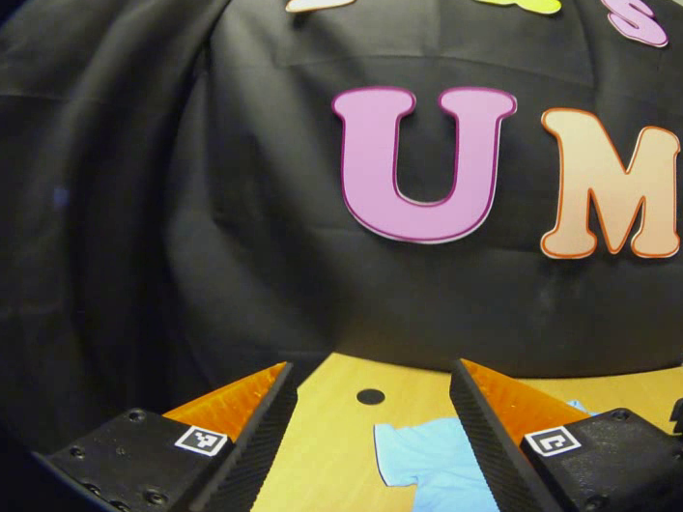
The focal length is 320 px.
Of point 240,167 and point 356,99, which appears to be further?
point 240,167

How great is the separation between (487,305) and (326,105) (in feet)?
1.684

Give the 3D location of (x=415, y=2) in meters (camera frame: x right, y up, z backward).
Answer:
(0.134, 0.601, -0.421)

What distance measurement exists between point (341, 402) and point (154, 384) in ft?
1.694

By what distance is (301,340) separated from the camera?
67.5 centimetres

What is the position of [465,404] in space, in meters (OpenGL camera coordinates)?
(0.052, -0.076, -0.115)

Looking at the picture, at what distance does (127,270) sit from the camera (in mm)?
562

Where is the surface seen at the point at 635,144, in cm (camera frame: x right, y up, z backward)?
(52.0, 21.7, -32.5)

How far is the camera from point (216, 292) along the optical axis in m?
0.667

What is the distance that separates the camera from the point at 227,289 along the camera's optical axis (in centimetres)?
66.3

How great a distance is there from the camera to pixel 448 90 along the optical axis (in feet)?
1.414

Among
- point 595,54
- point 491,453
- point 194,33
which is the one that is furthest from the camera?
point 194,33

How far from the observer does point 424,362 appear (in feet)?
1.985

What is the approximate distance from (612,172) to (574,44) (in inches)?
12.69

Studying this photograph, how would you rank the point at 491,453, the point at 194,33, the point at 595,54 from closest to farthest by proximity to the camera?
the point at 491,453 → the point at 595,54 → the point at 194,33

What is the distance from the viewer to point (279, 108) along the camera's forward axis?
0.535 meters

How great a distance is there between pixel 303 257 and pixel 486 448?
0.552 metres

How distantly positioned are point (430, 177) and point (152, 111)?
2.000 ft

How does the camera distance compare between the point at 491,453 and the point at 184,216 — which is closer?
the point at 491,453

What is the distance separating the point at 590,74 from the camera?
0.340m

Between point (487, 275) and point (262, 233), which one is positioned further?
point (262, 233)

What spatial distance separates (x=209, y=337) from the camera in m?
0.701

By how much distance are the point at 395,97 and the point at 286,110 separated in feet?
0.704
